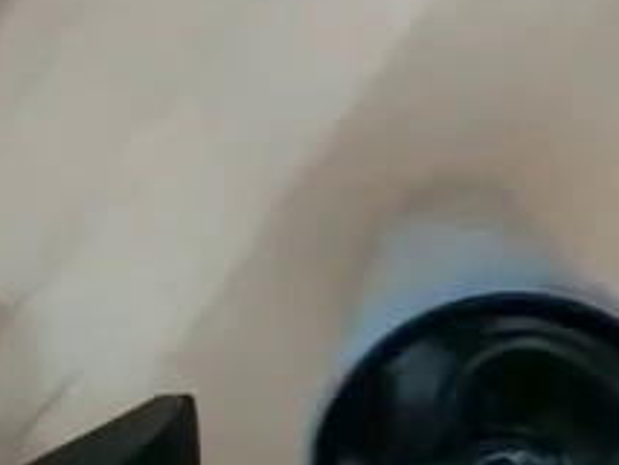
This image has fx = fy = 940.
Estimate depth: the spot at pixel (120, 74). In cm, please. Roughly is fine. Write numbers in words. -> Twenty-eight centimetres.
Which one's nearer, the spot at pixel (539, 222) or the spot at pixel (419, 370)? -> The spot at pixel (419, 370).
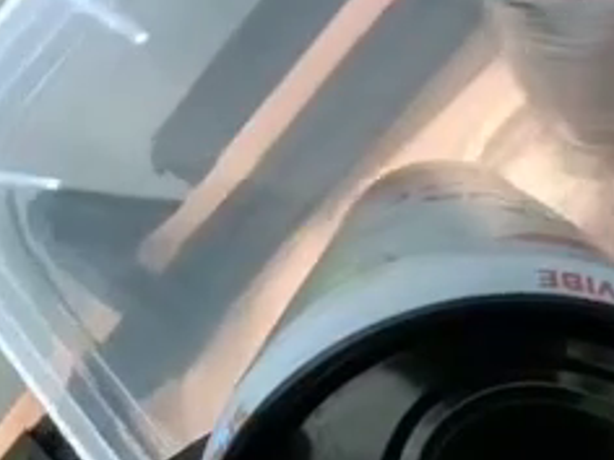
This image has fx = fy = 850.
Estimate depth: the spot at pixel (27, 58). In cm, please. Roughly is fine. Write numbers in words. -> Seventeen centimetres.
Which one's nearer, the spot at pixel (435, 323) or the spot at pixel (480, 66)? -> The spot at pixel (435, 323).
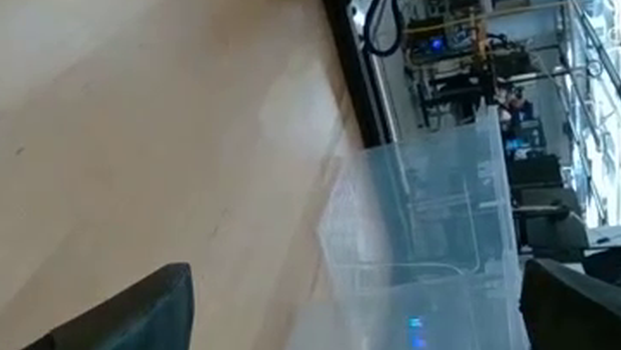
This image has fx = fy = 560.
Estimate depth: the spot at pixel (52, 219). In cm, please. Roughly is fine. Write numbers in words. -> Nineteen centimetres.
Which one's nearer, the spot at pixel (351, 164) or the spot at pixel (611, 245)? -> The spot at pixel (351, 164).
